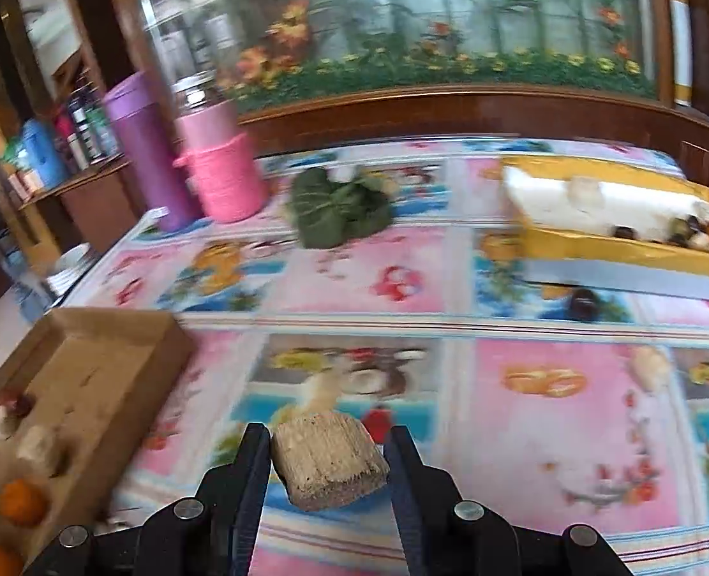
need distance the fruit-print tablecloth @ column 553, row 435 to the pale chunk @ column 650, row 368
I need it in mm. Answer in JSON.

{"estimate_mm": 92}

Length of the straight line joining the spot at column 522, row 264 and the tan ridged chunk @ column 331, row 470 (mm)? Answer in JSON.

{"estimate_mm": 246}

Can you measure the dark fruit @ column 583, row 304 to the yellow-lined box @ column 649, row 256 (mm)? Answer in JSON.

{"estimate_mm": 69}

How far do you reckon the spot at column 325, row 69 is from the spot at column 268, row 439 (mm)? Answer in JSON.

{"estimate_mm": 1330}

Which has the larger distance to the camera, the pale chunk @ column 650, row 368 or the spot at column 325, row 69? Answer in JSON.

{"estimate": "spot at column 325, row 69"}

